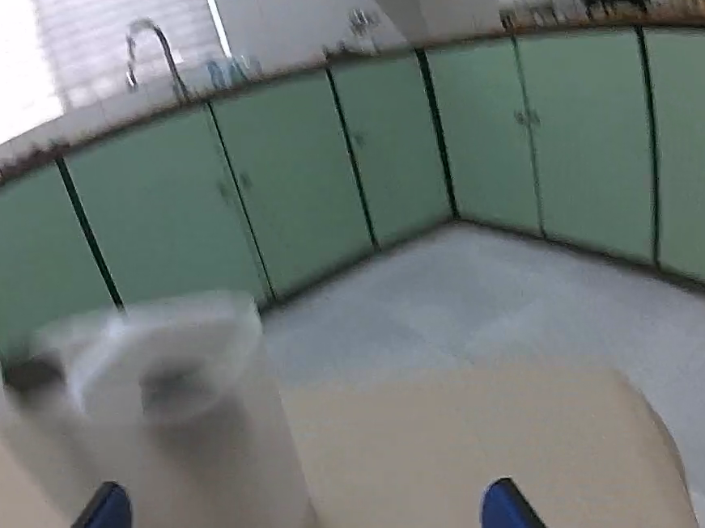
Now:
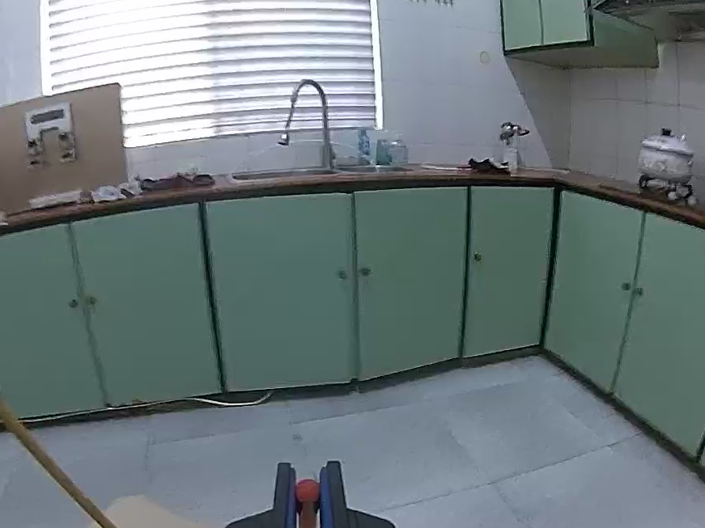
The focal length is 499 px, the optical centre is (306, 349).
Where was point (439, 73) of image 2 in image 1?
out of view
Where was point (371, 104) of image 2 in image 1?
[214, 36]
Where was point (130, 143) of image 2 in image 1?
out of view
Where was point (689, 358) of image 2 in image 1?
[609, 165]
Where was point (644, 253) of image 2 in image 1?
[527, 80]
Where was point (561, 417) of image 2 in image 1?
[498, 270]
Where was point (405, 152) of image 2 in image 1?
[258, 67]
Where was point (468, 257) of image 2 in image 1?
[349, 141]
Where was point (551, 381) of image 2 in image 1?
[475, 241]
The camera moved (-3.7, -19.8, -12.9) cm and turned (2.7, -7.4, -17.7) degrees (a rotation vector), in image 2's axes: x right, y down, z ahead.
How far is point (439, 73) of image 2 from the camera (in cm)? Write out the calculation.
Same point in image 1: out of view, so can't triangulate
Depth ≈ 198.1 cm
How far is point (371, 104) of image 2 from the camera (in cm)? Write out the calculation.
Same point in image 1: (214, 36)
Lens distortion: too large to triangulate
Depth ≈ 199.7 cm
